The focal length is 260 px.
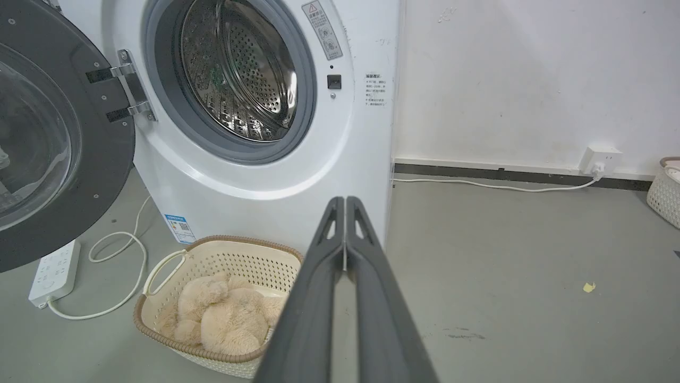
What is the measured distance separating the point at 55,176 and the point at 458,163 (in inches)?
43.24

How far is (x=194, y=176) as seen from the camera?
59.7 centimetres

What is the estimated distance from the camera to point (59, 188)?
0.446m

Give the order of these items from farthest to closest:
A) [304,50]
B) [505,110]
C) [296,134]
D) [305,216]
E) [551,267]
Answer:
[505,110] → [551,267] → [305,216] → [296,134] → [304,50]

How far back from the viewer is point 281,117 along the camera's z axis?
2.836 ft

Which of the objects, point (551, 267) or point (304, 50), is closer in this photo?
point (304, 50)

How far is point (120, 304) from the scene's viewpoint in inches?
25.18

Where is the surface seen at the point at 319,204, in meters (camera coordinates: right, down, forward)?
(-0.041, 0.031, 0.545)

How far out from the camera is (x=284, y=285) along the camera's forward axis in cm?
62.1

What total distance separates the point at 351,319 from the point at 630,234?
2.800 ft

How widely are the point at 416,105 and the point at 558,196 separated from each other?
0.587 metres

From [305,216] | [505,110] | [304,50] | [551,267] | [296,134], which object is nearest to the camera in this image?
[304,50]

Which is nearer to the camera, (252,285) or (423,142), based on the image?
(252,285)

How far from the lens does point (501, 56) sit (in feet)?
2.525

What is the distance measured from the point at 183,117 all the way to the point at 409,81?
0.683 metres

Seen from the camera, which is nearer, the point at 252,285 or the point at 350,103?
the point at 350,103

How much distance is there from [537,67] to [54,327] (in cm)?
148.5

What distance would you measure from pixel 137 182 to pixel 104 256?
0.471 meters

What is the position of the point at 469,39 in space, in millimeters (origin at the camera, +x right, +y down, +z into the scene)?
(389, -444, 765)

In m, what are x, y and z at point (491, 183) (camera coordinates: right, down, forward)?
(0.568, -0.019, 0.969)

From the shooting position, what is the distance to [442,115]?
905mm

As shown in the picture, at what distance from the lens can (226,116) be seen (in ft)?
2.191

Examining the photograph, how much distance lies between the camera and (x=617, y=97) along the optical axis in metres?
0.752
